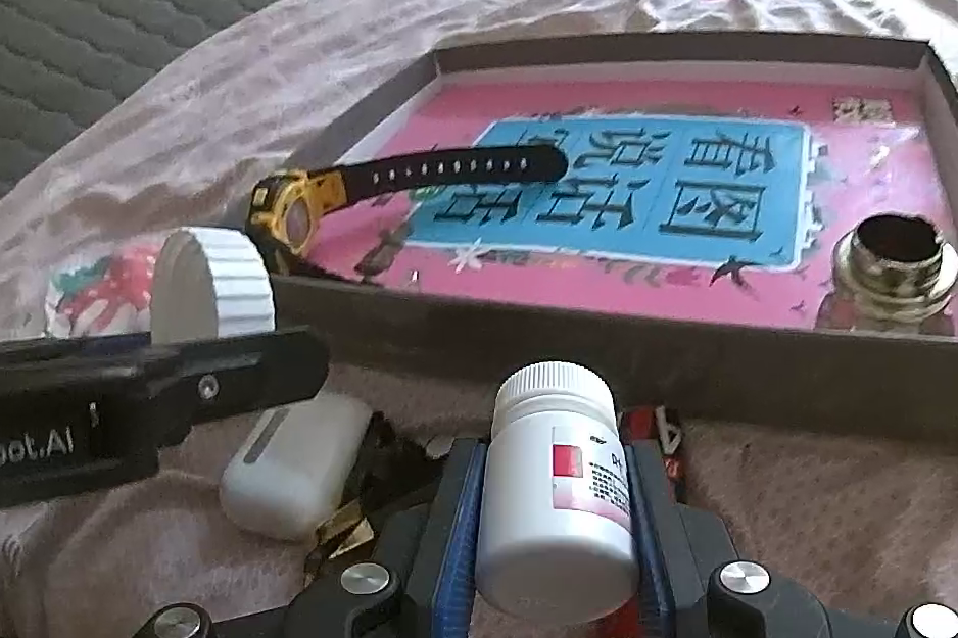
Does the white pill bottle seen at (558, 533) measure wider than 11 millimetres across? Yes.
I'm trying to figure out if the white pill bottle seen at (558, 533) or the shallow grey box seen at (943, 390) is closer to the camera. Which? The white pill bottle.
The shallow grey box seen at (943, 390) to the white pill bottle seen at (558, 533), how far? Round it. About 0.11 metres.
